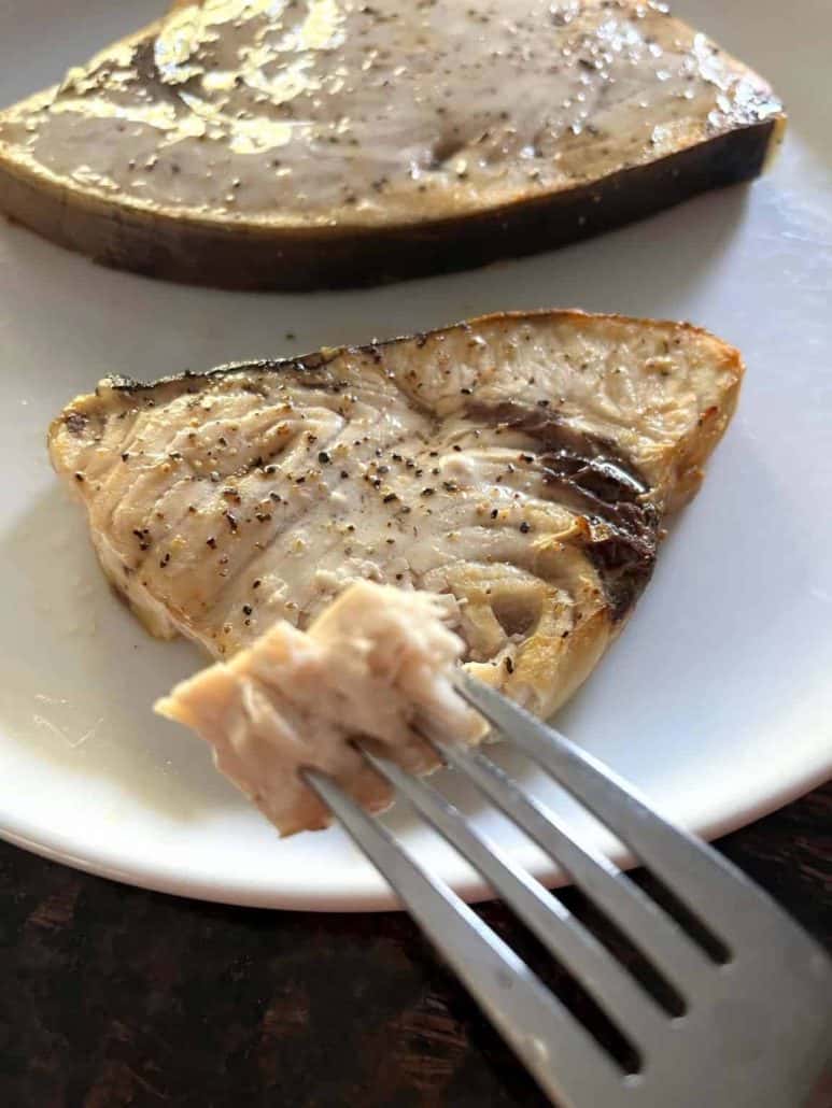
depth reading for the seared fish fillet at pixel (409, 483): 29.3 centimeters
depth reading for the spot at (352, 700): 23.3 centimeters
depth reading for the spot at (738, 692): 29.0 centimeters
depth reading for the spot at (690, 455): 30.5 centimeters
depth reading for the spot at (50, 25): 39.0 centimeters
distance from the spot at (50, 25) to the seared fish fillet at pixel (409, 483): 16.6 centimeters
